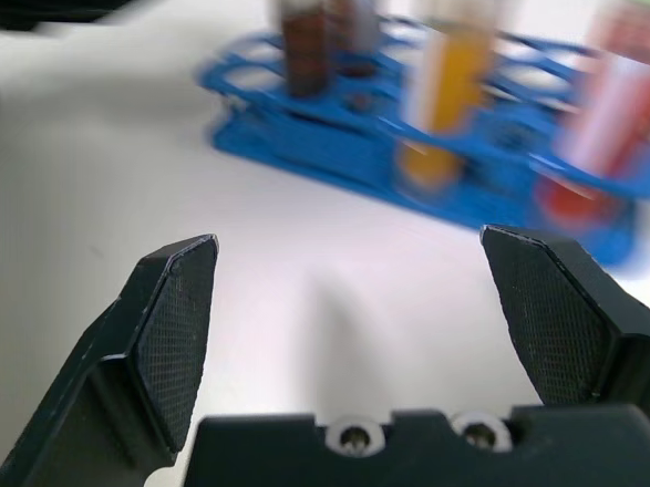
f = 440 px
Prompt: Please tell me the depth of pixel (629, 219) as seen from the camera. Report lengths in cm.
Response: 19.5

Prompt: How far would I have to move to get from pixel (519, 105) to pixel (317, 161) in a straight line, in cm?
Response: 10.2

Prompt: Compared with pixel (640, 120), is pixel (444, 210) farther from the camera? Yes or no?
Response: yes

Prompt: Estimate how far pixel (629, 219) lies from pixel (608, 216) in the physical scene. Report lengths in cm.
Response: 1.1

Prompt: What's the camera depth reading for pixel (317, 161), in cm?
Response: 23.3

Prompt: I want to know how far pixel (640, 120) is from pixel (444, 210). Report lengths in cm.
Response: 8.4

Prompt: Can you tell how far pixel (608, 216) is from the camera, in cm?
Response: 19.3

